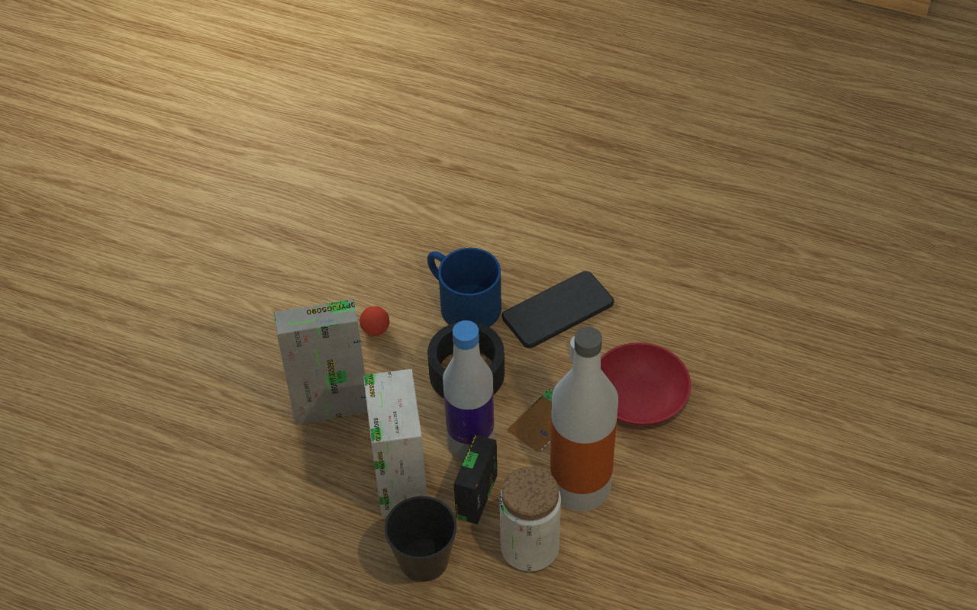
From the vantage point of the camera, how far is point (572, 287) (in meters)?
2.12

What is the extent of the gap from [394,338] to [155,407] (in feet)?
1.06

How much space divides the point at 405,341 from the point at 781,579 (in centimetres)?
58.1

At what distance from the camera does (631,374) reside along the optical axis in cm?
202.6

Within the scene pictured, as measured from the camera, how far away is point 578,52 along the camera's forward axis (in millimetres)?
2419

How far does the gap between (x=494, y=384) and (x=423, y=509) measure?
22.7 cm

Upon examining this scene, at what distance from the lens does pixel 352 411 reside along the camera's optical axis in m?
1.99

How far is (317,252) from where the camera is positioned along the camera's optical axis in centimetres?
217.3

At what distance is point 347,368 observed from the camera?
6.302 feet

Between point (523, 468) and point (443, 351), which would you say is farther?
point (443, 351)

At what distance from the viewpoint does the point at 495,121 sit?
2328mm

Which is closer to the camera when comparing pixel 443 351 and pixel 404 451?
pixel 404 451

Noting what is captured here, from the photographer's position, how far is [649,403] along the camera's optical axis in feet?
6.55

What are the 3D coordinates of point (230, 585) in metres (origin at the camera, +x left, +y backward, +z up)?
(0.307, -1.849, -0.334)

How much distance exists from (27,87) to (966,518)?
4.938 ft

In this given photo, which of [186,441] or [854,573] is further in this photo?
[186,441]

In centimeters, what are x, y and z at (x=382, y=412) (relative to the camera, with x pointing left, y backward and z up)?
(12.3, -180.2, -12.5)

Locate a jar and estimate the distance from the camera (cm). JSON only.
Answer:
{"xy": [530, 518], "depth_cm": 175.9}
